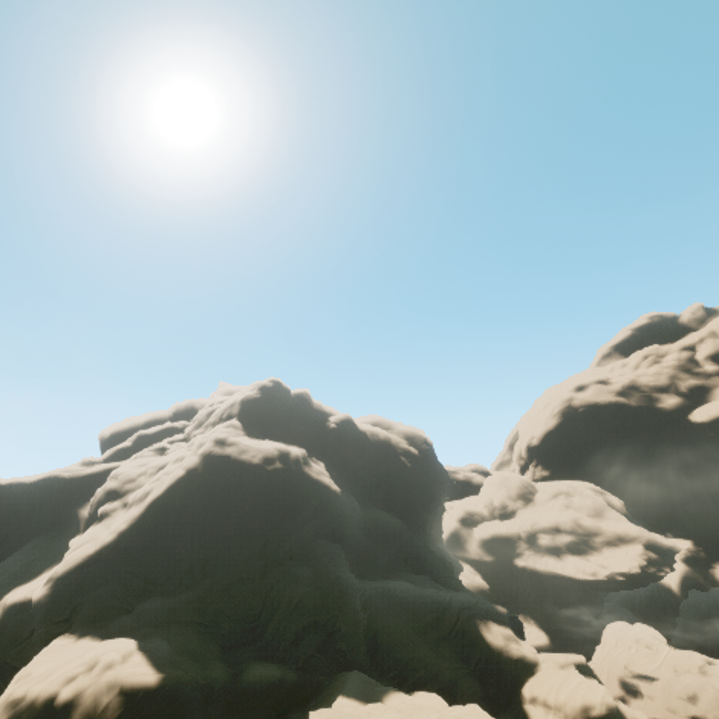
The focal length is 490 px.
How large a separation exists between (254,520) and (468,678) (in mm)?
20721

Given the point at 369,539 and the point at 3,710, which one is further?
the point at 369,539

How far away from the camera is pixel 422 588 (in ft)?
158

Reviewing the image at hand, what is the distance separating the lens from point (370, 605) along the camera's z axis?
137 feet

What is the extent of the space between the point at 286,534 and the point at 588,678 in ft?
84.0

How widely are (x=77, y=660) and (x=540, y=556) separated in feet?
227

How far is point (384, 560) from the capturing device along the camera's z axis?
53.0 meters

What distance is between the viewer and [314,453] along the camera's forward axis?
55053mm

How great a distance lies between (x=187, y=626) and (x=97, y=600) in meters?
6.60

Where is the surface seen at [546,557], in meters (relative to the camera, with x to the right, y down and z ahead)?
(28.79, 31.45, 76.55)

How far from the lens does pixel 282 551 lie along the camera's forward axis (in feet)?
135

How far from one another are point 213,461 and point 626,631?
50.8 metres

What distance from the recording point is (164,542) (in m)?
38.9

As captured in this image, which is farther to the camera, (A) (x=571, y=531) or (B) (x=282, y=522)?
(A) (x=571, y=531)

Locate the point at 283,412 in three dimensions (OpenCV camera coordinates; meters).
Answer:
(-9.70, 7.30, 61.34)

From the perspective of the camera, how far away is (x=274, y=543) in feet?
133

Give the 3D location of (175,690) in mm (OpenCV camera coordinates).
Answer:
(-10431, 18927, 26828)

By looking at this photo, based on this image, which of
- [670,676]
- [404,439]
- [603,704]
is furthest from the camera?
[404,439]

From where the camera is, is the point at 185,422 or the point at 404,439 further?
the point at 404,439

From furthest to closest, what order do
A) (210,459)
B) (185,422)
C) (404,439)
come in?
1. (404,439)
2. (185,422)
3. (210,459)

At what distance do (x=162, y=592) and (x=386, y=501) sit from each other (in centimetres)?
2914

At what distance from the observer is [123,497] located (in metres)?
43.3

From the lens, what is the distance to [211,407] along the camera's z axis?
59.6m
